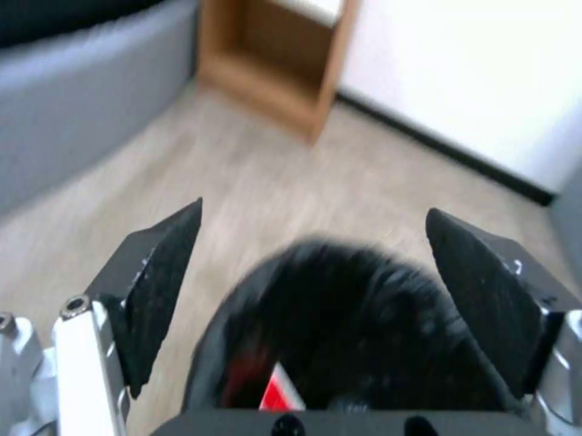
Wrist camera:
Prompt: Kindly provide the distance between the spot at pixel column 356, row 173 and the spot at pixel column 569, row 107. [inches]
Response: Somewhere around 27.0 in.

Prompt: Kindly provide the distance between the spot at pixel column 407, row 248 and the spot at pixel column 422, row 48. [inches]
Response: Somewhere around 21.7 in.

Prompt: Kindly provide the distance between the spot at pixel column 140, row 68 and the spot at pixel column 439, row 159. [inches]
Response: Somewhere around 37.7 in.

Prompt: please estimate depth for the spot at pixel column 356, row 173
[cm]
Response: It's 85.6 cm away.

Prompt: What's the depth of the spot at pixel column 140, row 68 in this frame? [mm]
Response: I'd say 651 mm.

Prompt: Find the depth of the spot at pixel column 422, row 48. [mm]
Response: Close to 963 mm.

